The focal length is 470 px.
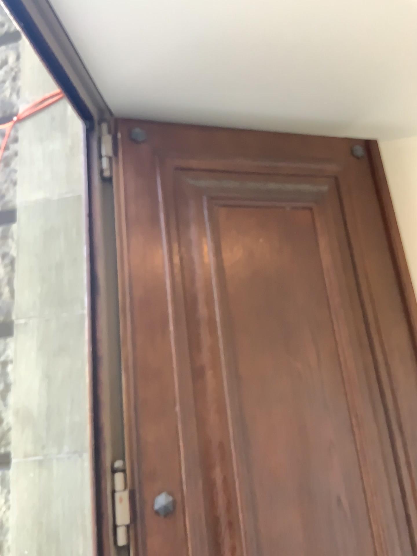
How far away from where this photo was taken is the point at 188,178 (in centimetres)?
180

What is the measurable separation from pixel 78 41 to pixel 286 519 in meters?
1.66

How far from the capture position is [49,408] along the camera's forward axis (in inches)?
67.2

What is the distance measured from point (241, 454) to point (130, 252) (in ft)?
2.50

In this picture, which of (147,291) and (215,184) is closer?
(147,291)

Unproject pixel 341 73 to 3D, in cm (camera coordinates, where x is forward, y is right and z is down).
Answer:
(179, 51, -75)

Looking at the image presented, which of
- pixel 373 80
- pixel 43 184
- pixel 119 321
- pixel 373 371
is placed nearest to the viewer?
pixel 119 321

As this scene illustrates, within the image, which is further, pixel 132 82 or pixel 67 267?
pixel 67 267

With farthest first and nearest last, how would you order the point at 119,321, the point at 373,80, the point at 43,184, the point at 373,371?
the point at 43,184 → the point at 373,80 → the point at 373,371 → the point at 119,321

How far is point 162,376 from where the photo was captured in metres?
1.51

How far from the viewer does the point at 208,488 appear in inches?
56.9

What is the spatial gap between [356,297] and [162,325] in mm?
768

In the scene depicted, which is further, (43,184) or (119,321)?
(43,184)

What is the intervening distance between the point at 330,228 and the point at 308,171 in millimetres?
260

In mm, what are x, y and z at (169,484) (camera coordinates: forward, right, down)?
(1414, -114, 636)

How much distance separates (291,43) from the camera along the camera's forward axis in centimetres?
162

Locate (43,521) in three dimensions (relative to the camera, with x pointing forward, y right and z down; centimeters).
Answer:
(160, -56, 85)

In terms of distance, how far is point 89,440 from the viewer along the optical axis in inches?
60.1

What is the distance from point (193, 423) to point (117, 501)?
31 cm

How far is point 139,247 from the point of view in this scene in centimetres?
165

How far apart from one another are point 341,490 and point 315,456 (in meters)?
0.14

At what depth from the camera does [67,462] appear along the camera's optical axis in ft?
5.37

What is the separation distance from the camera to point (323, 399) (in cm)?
164
